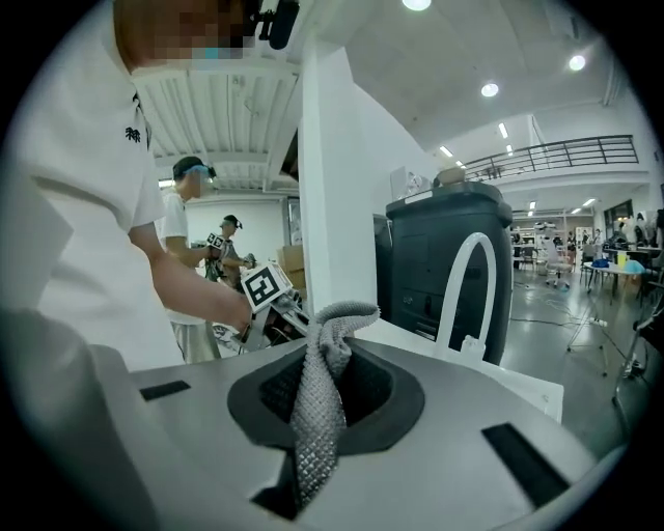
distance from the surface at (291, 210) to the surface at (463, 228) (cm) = 233
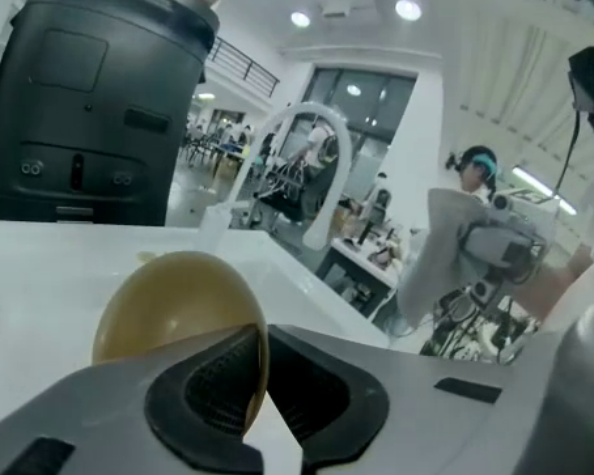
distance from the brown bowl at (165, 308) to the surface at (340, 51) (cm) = 658
